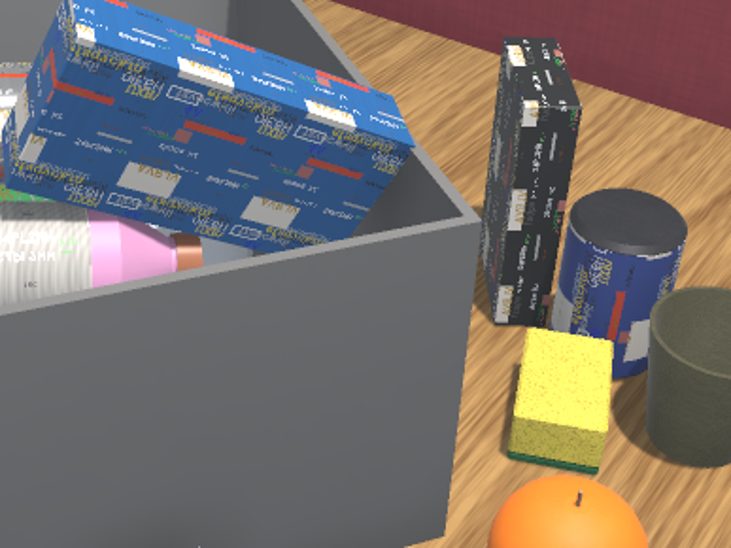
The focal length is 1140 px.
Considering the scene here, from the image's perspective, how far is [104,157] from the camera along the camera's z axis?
0.53 meters

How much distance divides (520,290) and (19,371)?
1.330 ft

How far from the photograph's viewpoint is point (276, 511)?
0.59 m

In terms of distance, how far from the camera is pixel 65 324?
0.48m

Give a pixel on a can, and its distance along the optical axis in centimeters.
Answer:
(618, 271), 71.8 centimeters

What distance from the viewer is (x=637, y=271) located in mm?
716

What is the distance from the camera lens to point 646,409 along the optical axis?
72.9 centimetres

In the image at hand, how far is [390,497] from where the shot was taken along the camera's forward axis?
623mm

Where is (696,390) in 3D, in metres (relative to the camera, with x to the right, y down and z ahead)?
(0.190, 0.067, 0.669)

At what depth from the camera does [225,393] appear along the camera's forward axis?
21.00 inches

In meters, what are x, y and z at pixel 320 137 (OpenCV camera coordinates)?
(-0.022, -0.067, 0.557)

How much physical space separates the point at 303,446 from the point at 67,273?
145 millimetres

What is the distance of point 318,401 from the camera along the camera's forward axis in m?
0.56
